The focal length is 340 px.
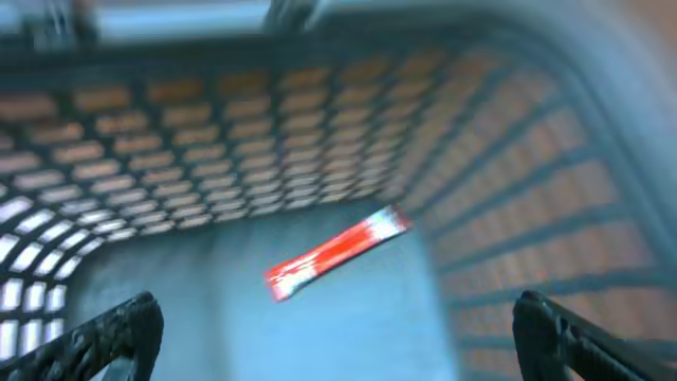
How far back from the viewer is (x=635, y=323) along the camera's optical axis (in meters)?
0.18

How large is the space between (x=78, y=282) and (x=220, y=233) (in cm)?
13.4

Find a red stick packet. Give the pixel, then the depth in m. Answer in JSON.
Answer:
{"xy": [336, 252], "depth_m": 0.367}

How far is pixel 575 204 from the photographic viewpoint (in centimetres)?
19.7

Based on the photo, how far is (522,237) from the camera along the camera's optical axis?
0.24 m

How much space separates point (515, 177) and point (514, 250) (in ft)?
0.18

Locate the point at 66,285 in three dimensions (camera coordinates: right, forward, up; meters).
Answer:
(-0.251, 0.311, -0.086)

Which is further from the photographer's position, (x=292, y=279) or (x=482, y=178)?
(x=292, y=279)

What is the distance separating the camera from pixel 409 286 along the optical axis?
382 millimetres

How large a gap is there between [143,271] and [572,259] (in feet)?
1.22

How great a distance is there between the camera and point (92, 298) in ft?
1.08

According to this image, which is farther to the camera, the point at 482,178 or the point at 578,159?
the point at 482,178

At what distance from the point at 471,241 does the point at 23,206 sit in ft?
1.12

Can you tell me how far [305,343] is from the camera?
348mm

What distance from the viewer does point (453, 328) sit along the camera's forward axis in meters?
0.34

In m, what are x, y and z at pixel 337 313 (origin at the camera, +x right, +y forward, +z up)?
(-0.002, 0.364, -0.130)

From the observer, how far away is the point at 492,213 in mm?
264

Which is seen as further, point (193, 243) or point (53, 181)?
point (193, 243)
